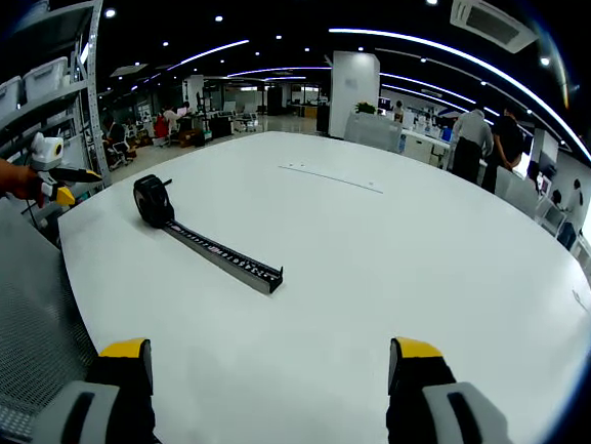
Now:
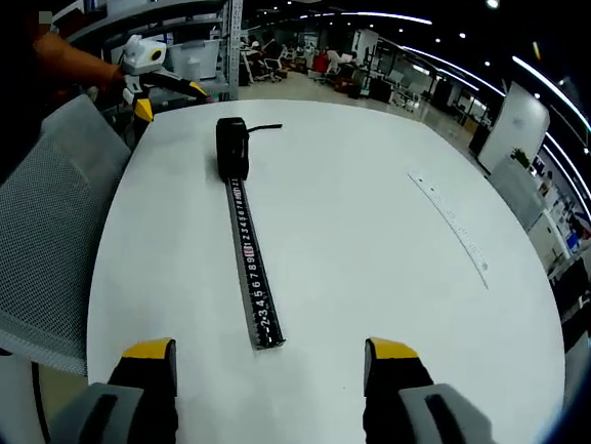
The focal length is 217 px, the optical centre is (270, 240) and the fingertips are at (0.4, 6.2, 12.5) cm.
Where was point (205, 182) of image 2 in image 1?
[144, 234]
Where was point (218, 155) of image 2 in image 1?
[142, 213]
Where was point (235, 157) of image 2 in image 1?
[161, 206]
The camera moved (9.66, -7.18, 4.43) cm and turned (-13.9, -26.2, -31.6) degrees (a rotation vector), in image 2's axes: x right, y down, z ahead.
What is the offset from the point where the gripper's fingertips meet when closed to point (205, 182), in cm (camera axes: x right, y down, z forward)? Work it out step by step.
Same point in image 1: (144, 234)
Lens distortion: too large to triangulate
Depth by eye ~ 31.3 cm
Right of the camera ~ -10.0 cm
Down from the camera ~ -8.9 cm
Offset = (right, down, depth) - fingertips = (-10.0, -8.9, 31.3) - (0.4, 6.2, 12.5) = (-10.4, -15.1, 18.8) cm
Between the fingers? no
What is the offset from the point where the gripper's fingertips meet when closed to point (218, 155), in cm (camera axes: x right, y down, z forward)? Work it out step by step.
Same point in image 1: (142, 213)
Lens distortion: too large to triangulate
Depth by eye ~ 29.4 cm
Right of the camera ~ -7.6 cm
Down from the camera ~ -12.4 cm
Offset = (right, down, depth) - fingertips = (-7.6, -12.4, 29.4) - (0.4, 6.2, 12.5) = (-8.0, -18.6, 16.9) cm
Between the fingers? no
